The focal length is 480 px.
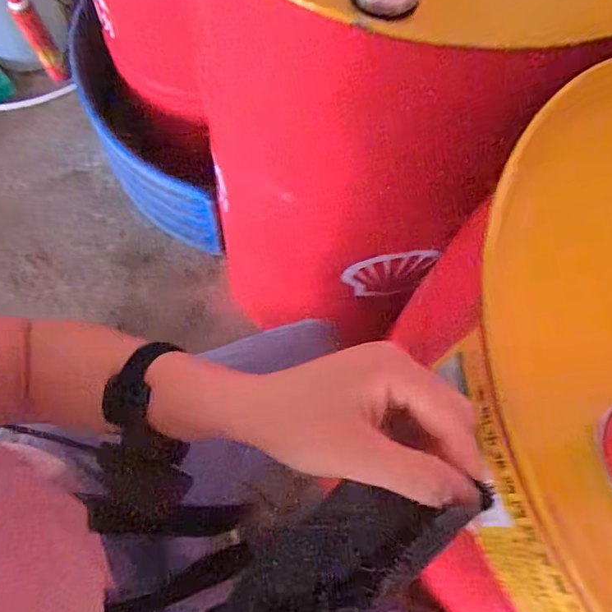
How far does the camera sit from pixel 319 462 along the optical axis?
23.7cm

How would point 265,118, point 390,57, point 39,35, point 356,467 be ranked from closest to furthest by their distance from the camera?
point 356,467 → point 390,57 → point 265,118 → point 39,35

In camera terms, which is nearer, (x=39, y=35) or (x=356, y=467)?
(x=356, y=467)

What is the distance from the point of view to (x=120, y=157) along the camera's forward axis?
1097 millimetres

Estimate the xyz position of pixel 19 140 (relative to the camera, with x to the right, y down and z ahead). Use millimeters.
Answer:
(-878, -508, 1434)

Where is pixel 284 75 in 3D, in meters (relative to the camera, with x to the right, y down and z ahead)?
(-0.051, -0.537, 1.128)

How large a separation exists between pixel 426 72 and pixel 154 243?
820 mm

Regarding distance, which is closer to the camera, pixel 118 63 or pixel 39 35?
pixel 118 63

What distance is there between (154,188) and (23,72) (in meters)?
0.80

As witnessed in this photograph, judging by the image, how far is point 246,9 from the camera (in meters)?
0.96

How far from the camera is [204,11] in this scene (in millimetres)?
979

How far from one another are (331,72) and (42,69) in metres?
0.98

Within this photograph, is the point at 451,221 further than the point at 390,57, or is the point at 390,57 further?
the point at 451,221

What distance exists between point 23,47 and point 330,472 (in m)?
1.72

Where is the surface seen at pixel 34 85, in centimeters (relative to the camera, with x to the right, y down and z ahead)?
(-85.8, -69.9, 148.5)

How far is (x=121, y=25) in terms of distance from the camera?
105.3 cm

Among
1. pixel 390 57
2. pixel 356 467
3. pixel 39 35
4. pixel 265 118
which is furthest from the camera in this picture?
pixel 39 35

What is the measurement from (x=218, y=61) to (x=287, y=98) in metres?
0.18

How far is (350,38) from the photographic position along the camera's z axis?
1.04m

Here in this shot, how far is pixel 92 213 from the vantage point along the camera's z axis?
1391 millimetres

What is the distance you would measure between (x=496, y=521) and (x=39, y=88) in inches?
67.68

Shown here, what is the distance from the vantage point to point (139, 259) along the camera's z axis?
4.509ft

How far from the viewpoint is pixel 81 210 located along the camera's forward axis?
4.554 ft
